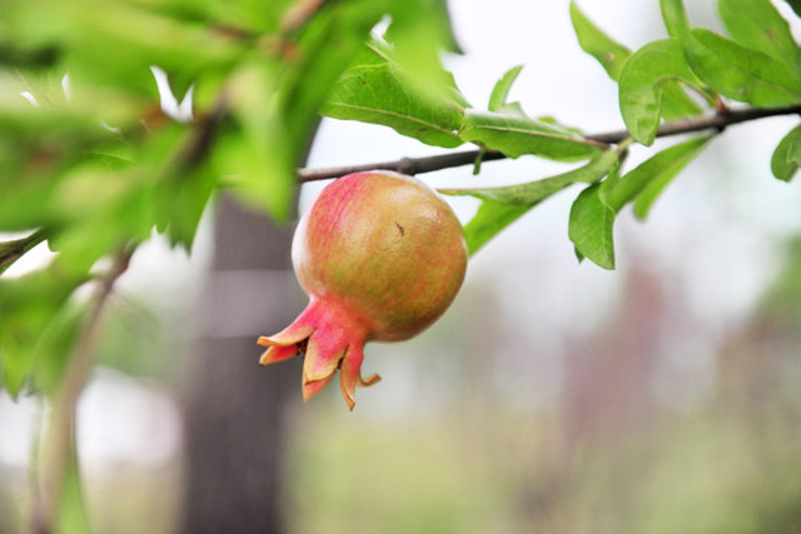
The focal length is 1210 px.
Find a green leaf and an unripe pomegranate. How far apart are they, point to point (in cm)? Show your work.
Green leaf: at (543, 184), depth ≈ 34.8 cm
Unripe pomegranate: at (368, 275), depth ≈ 33.5 cm
Offset across the image ≈ 5.6 cm
Depth offset = 34.8 - 33.5 = 1.3 cm
Total distance = √(offset across the image² + depth offset²) = √(5.6² + 1.3²) = 5.7 cm
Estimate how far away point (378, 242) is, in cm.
33.3
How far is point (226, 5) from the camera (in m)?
0.227
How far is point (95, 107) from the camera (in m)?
0.222
